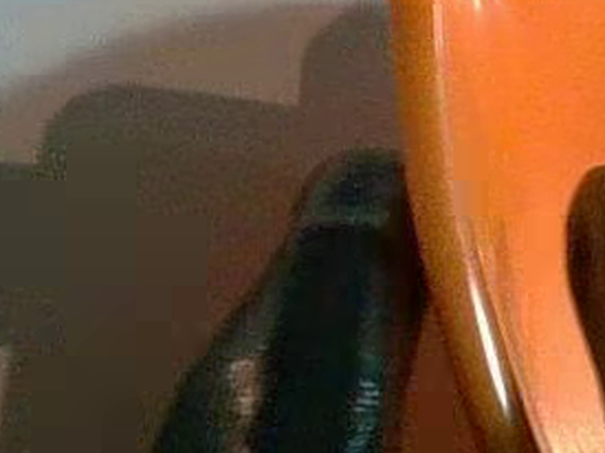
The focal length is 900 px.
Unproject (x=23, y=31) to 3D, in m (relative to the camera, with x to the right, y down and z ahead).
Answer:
(-0.038, -0.027, 0.127)

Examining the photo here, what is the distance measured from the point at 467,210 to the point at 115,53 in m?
0.07

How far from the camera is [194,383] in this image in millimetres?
68

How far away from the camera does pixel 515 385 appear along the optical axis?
7.3 centimetres

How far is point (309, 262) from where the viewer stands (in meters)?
0.07

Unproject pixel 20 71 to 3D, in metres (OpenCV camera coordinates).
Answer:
(-0.038, -0.021, 0.125)

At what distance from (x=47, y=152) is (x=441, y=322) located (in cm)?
6.6

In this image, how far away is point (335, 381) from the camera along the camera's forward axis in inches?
2.60

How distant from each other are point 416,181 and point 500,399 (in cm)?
2.0

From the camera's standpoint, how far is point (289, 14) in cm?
15.3

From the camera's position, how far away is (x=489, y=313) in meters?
0.07

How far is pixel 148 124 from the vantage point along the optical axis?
0.428 feet

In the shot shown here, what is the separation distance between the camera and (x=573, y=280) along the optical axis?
95mm

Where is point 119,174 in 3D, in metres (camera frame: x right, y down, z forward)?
(-0.024, -0.007, 0.125)

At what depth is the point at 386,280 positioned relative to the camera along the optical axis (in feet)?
0.24
